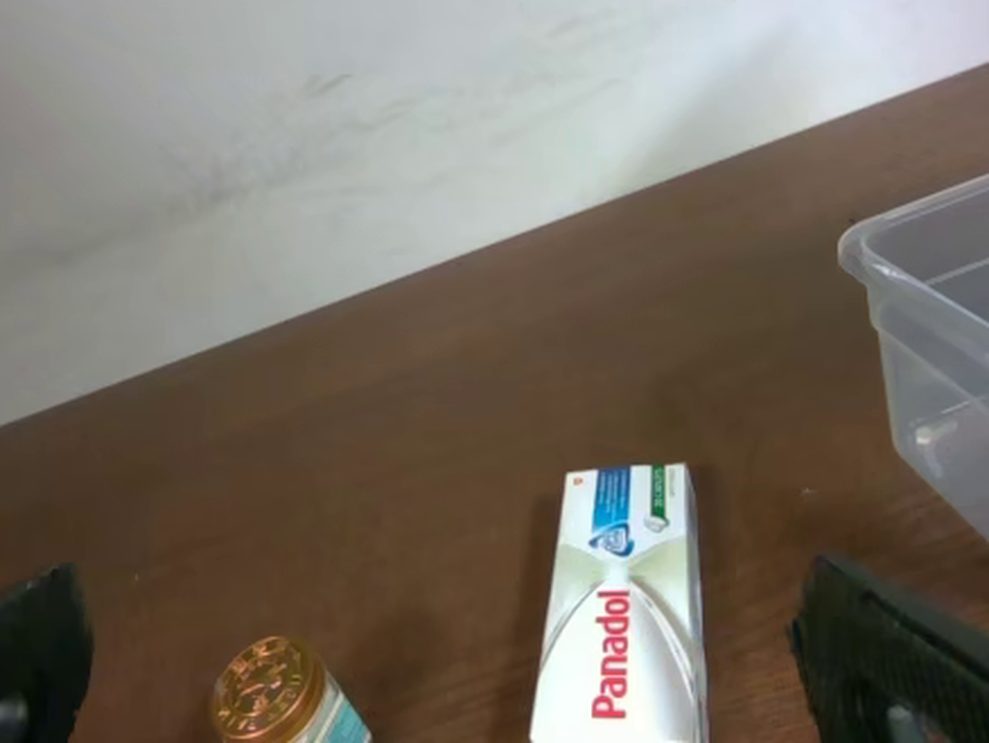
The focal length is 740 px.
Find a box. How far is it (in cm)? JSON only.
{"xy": [619, 674], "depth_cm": 23.3}
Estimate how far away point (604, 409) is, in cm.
39.0
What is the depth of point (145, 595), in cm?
39.2
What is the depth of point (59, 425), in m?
0.619
